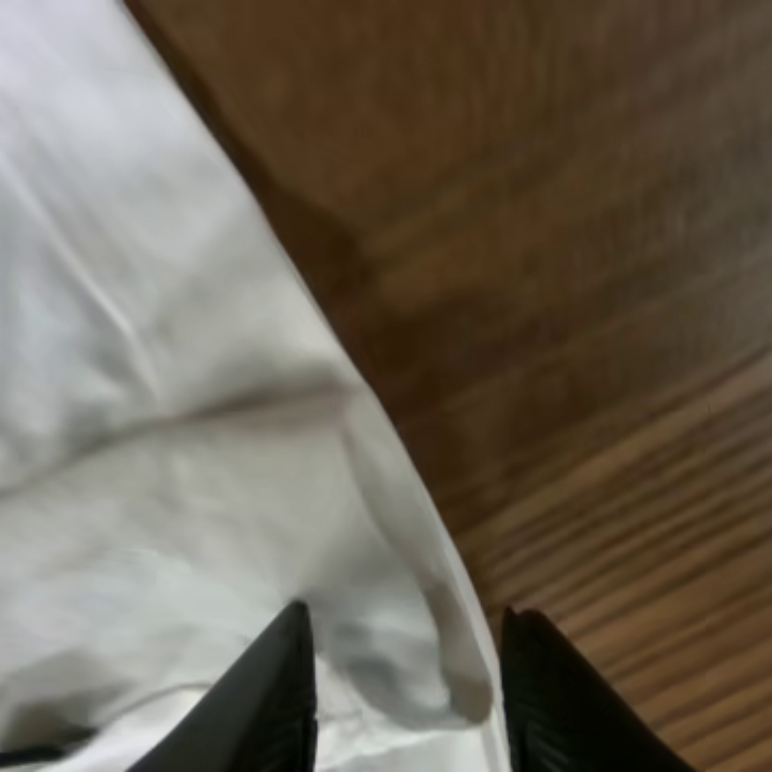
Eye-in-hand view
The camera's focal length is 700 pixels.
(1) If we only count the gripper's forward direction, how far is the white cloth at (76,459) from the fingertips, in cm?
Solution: 2
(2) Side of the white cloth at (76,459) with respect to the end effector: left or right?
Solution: left
